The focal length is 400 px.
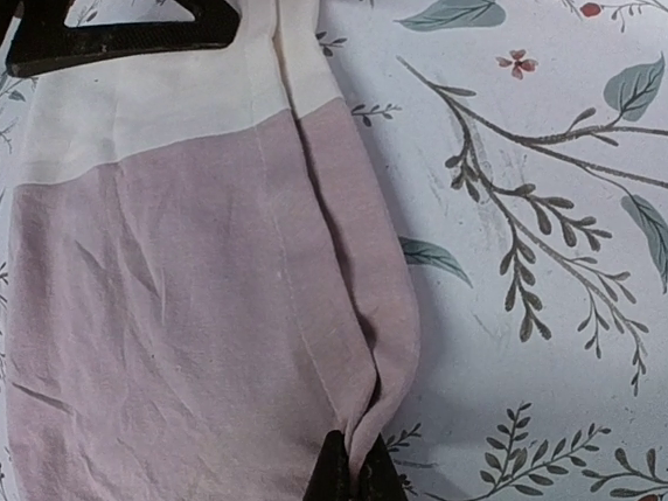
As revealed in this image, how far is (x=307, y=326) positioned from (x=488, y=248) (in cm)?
5.2

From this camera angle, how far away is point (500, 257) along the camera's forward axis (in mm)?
94

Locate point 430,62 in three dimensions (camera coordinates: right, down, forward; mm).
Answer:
(28, -55, 106)

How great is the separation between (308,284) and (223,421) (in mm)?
50

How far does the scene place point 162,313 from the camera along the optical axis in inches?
4.79

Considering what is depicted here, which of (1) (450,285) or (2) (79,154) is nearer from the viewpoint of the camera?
(1) (450,285)

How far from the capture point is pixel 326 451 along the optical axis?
0.267ft

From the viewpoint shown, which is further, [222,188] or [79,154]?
[79,154]

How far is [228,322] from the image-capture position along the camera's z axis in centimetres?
11.4

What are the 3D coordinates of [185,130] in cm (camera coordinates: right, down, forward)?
(-5.3, -4.2, 13.1)

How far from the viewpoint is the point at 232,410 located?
0.11 m

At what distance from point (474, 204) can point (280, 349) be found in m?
0.07

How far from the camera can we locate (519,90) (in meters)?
0.10

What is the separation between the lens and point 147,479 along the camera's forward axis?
11.6 cm

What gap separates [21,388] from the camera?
13.6 cm

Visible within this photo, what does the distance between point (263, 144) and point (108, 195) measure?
0.07m

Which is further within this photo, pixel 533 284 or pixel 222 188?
pixel 222 188

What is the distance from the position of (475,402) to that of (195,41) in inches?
5.47

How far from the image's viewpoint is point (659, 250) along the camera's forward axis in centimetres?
8.1

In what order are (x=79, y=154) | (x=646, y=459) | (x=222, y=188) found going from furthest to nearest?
(x=79, y=154) → (x=222, y=188) → (x=646, y=459)

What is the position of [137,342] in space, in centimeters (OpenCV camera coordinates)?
(-6.8, 3.2, 12.4)

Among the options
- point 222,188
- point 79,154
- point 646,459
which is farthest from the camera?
point 79,154

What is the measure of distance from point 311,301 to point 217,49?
9.9 centimetres
